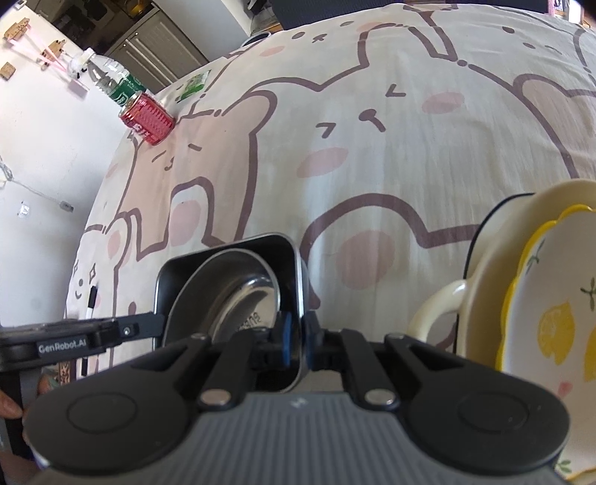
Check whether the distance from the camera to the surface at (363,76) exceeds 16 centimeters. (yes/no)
Yes.

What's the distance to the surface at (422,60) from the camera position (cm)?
24.4 centimeters or so.

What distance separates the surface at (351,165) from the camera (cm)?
23.6 centimeters or so.

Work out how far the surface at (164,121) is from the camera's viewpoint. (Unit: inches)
Somewhere near 15.7 inches.

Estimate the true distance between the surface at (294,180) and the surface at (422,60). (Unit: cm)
The distance is about 21.7 centimeters.

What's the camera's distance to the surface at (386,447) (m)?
About 0.041 meters from the camera.

